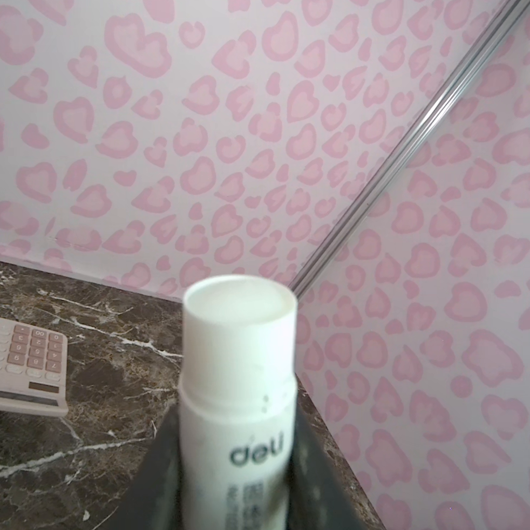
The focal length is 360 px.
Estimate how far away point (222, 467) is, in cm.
7.1
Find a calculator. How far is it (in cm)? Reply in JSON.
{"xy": [7, 370], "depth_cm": 40.5}
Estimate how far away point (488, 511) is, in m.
0.573
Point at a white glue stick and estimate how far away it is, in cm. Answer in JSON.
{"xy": [237, 381], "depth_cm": 6.9}
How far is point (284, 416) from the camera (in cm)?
7.4
